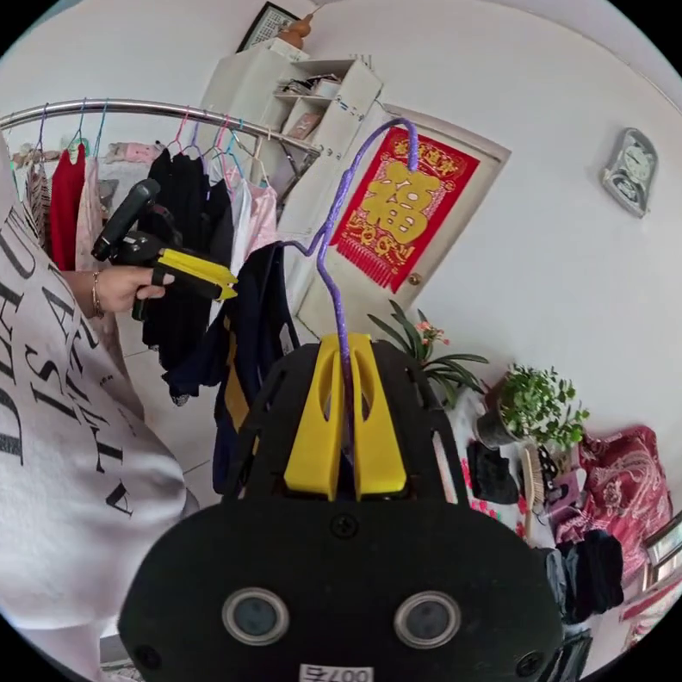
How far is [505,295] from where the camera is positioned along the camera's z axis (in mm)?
1154

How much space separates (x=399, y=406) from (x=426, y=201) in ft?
5.541

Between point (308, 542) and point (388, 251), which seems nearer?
point (308, 542)

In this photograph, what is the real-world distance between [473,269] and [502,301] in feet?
0.811

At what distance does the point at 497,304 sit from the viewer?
119.0 centimetres

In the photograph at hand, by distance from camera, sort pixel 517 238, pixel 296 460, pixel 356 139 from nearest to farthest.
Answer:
1. pixel 296 460
2. pixel 517 238
3. pixel 356 139

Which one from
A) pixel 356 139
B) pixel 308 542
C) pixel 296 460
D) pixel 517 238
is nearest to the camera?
pixel 308 542

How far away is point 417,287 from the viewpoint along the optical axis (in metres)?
1.535

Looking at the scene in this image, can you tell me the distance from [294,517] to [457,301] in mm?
1478

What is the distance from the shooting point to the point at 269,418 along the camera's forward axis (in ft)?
0.246

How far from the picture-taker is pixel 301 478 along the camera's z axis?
6.0 centimetres

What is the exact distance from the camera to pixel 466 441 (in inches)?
33.56

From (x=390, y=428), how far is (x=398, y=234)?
1.666 m

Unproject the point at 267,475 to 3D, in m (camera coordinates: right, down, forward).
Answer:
(-0.020, 0.038, 0.060)

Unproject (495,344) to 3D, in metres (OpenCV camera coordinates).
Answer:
(0.880, 0.024, 1.225)

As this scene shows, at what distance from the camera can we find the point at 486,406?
114.3cm

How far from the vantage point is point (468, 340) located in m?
1.311

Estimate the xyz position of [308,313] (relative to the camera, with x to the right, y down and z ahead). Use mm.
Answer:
(-282, -245, 2100)

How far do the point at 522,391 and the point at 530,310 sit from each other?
1.759 ft

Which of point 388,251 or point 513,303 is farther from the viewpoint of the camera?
point 388,251

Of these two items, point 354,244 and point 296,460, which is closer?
point 296,460

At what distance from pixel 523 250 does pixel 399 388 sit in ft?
4.762

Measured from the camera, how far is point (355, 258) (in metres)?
1.705
